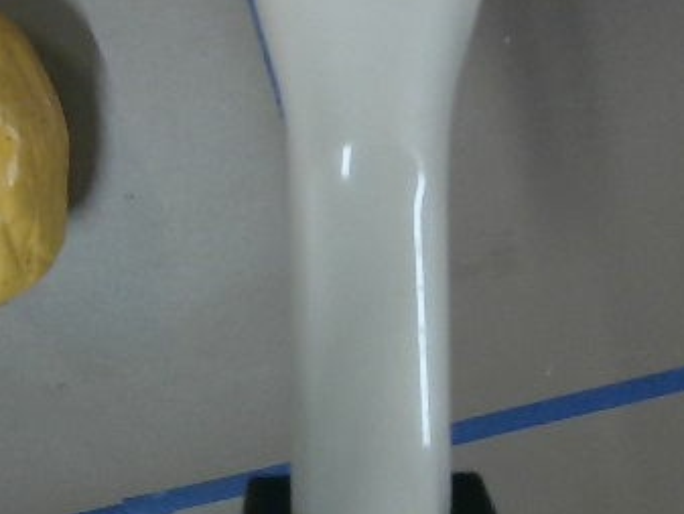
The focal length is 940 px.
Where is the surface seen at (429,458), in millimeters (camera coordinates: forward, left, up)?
(132, -12, -27)

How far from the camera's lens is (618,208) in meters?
0.32

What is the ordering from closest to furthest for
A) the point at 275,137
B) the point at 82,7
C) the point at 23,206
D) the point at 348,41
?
the point at 348,41, the point at 23,206, the point at 82,7, the point at 275,137

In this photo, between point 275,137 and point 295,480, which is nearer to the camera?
point 295,480

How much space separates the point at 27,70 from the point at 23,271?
0.06 meters

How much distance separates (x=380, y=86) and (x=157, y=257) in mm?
203

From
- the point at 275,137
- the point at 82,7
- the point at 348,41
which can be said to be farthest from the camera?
the point at 275,137

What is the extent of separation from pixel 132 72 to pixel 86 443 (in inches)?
5.50

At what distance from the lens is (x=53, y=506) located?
35.4 cm

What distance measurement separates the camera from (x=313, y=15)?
12.2cm

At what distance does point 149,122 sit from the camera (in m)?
0.29

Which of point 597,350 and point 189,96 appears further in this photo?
point 597,350

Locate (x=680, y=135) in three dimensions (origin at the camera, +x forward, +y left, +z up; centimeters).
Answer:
(30.7, -10.9, 3.9)

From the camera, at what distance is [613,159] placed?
309 mm

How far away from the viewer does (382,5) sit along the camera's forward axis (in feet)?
0.40

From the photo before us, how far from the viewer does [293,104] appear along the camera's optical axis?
127mm

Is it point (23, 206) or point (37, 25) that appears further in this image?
point (37, 25)

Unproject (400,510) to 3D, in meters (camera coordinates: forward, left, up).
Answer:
(0.132, -0.008, -0.035)

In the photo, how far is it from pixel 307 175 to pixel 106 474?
0.829 feet

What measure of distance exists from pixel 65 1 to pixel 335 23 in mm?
183

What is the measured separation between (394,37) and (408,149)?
15mm

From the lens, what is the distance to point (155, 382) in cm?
33.4

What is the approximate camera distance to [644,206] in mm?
317
